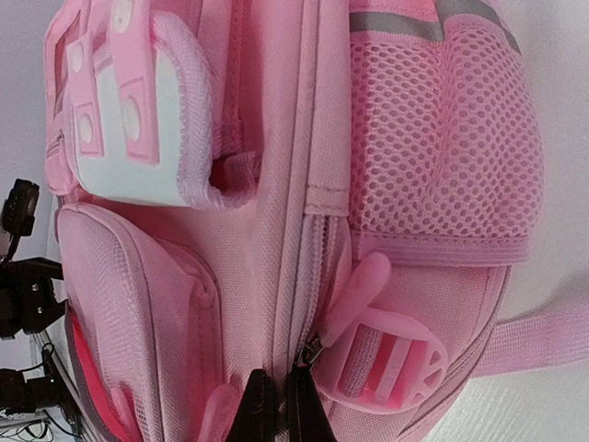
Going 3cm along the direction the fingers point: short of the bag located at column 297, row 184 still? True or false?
False.
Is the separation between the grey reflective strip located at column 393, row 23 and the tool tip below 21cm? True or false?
True.
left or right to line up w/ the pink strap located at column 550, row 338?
Right!
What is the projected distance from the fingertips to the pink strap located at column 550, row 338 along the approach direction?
Roughly 1cm.
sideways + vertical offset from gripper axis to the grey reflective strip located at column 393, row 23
3cm to the right / 11cm up.
